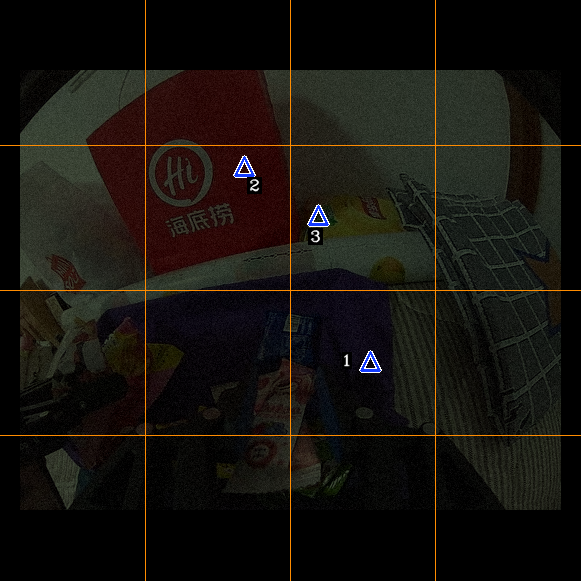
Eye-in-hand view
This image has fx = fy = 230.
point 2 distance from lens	20 cm
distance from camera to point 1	15 cm
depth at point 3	28 cm
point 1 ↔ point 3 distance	20 cm
